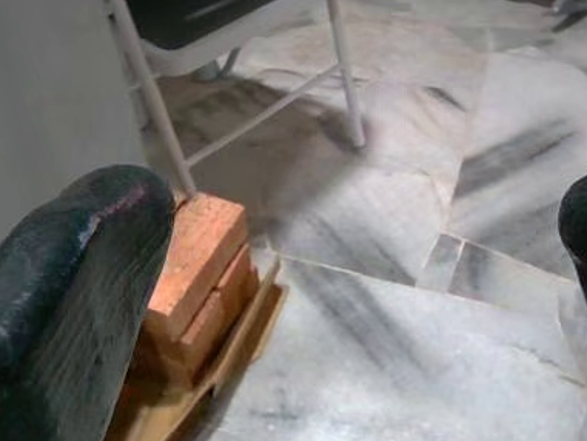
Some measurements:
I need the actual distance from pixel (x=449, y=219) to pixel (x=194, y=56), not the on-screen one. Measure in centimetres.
About 53.6 centimeters, straight-line.
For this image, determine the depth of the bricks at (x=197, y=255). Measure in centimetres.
It's 83.3 centimeters away.
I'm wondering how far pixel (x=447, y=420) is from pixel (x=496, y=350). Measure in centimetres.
The distance is about 13.6 centimeters.
